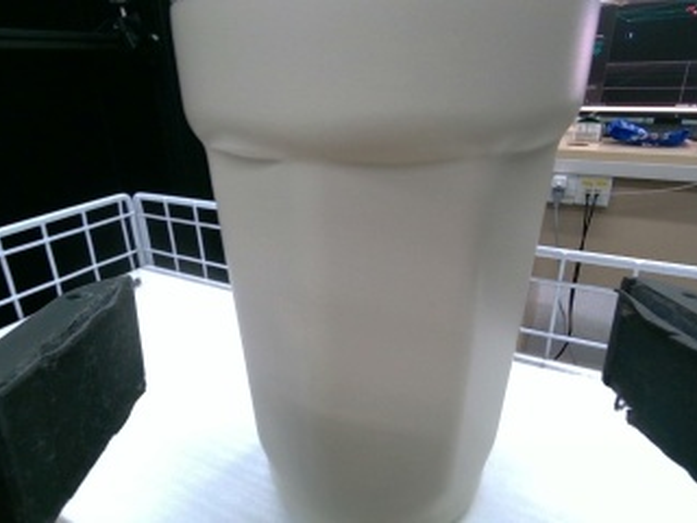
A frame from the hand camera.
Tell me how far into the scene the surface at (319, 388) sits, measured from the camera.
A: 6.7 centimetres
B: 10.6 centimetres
B: 10.6 centimetres
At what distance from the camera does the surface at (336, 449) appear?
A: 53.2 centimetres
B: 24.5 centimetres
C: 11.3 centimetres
C: 11.3 centimetres
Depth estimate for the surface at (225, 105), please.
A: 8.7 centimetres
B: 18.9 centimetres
A: 8.7 centimetres
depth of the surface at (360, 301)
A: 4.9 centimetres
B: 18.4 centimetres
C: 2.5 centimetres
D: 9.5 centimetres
D: 9.5 centimetres
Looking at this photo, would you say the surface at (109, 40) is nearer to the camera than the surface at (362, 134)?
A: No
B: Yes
A: No
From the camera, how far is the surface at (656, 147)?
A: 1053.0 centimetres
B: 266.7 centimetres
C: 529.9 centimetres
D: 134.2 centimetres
D: 134.2 centimetres
